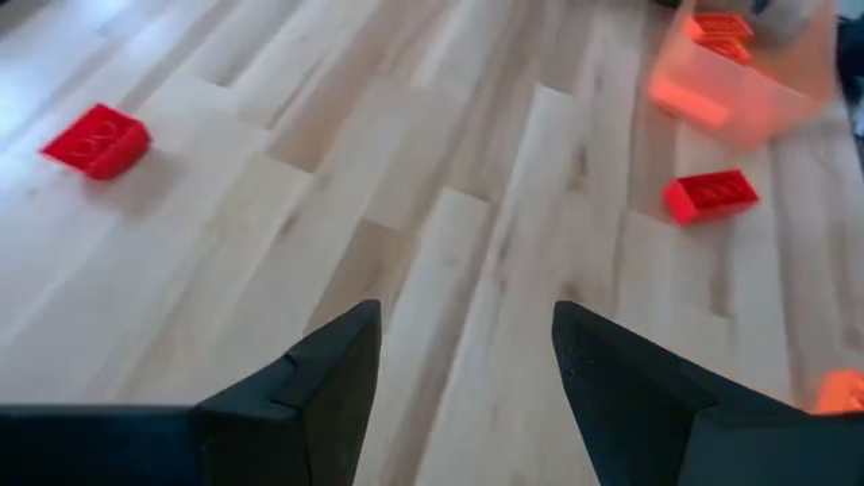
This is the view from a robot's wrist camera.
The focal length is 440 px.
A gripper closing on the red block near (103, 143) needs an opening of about 0.04 m.
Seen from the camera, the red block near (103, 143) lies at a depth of 0.27 m.
